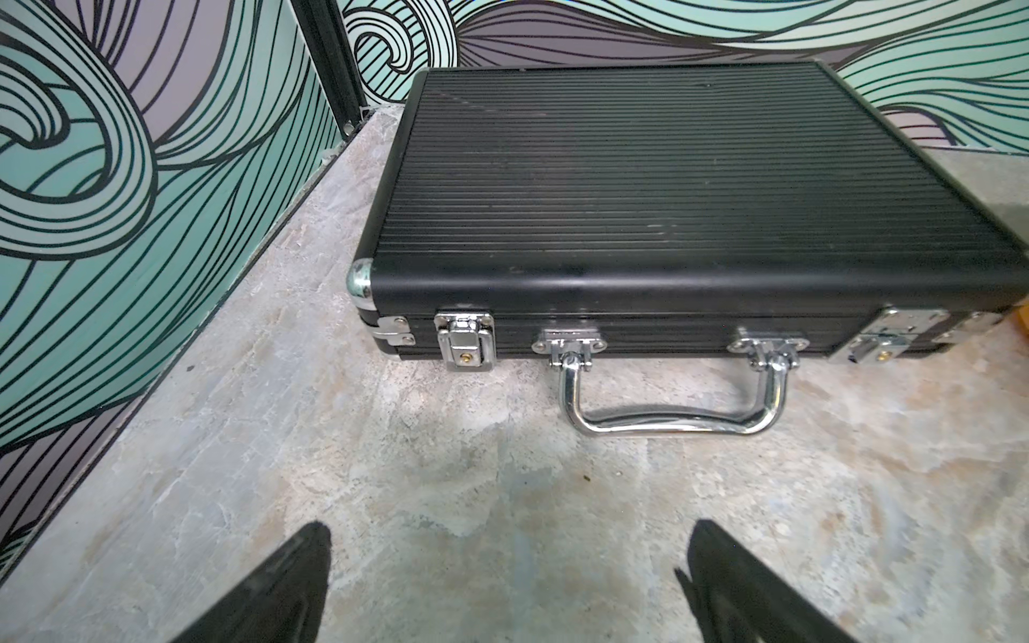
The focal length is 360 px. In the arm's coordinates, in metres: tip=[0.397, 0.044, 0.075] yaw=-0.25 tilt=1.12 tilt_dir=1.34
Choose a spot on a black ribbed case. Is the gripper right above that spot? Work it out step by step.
Black ribbed case: pixel (677, 204)
Spot straight below the gripper: (515, 564)
Offset right in the picture ~ 0.082 m
Offset up in the picture ~ 0.135 m
Picture right, in the arm's axes = (cos(yaw), sin(yaw)) = (cos(-0.25), sin(-0.25)) = (0.969, -0.247)
Picture up, in the arm's axes = (-sin(yaw), cos(yaw)) = (0.247, 0.969)
Move = offset right * picture right + offset up * picture up = 0.082 * (0.969, -0.247) + 0.135 * (0.247, 0.969) = (0.113, 0.111) m
New position = tip + move = (0.397, 0.044) + (0.113, 0.111) = (0.510, 0.155) m
Distance to move = sqrt(0.113**2 + 0.111**2) = 0.158 m
Lined up (within 0.02 m)? 0.158 >= 0.02, so no
